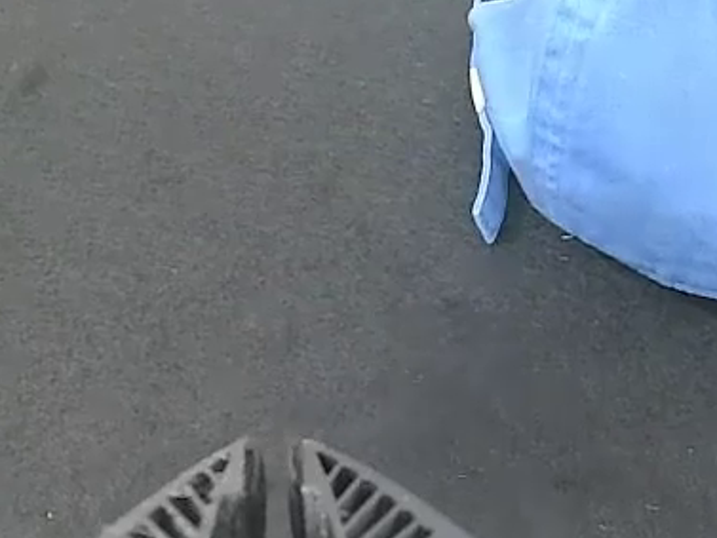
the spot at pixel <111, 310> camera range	26.5 cm.
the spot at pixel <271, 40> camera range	31.5 cm.
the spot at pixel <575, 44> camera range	21.2 cm.
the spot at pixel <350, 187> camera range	28.2 cm.
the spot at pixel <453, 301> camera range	25.9 cm.
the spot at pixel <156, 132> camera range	29.8 cm.
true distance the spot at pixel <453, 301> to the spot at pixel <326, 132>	7.6 cm.
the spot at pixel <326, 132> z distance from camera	29.3 cm.
